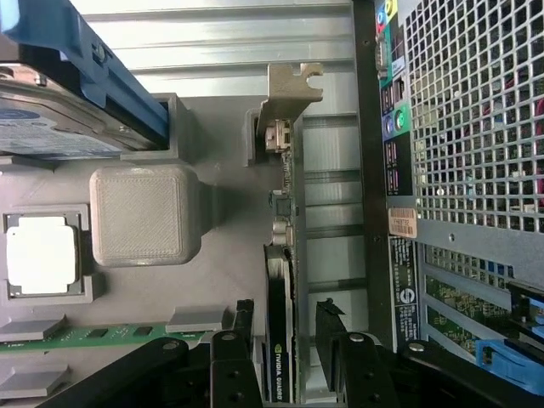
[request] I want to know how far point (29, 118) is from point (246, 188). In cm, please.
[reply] 13.5 cm
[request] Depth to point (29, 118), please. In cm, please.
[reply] 12.1 cm
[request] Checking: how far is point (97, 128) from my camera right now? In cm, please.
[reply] 13.9 cm
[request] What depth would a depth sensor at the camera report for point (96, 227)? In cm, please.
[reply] 9.3 cm
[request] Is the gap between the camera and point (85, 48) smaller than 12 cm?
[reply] yes
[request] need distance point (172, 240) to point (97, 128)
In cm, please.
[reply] 7.7 cm
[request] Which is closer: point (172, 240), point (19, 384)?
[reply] point (172, 240)
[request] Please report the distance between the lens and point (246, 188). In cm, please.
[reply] 23.5 cm
